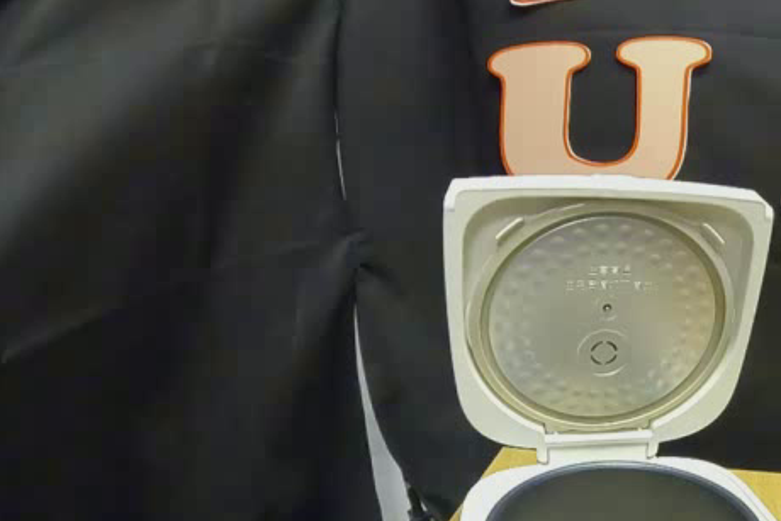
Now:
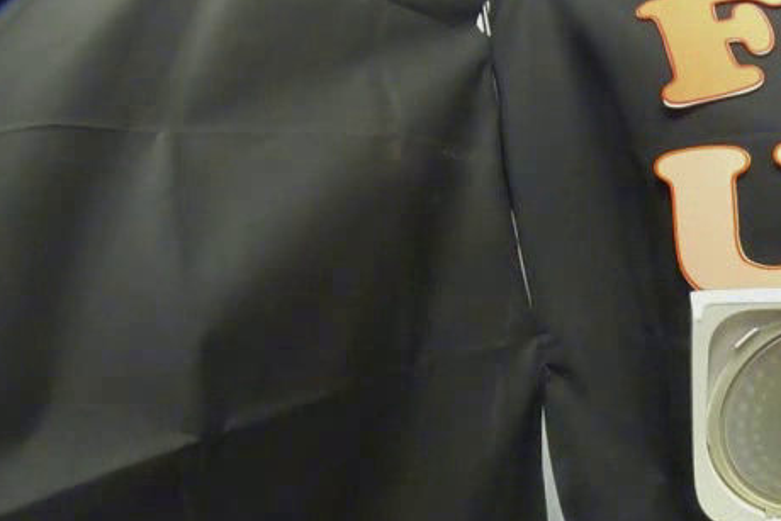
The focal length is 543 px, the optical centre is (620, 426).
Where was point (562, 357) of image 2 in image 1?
[377, 255]
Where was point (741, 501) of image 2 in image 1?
[512, 412]
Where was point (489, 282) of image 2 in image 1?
[302, 183]
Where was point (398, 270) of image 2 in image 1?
[203, 175]
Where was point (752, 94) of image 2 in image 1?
out of view
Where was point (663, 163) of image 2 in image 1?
[497, 59]
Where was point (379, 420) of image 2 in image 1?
[176, 334]
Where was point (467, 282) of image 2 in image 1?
[278, 184]
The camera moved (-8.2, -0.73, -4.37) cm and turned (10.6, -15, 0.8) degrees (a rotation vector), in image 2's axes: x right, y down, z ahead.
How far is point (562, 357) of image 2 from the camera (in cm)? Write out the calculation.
In image 1: (377, 255)
Lens distortion: too large to triangulate
Depth ≈ 101.0 cm
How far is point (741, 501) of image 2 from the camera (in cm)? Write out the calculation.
In image 1: (512, 412)
Lens distortion: too large to triangulate
Depth ≈ 48.5 cm
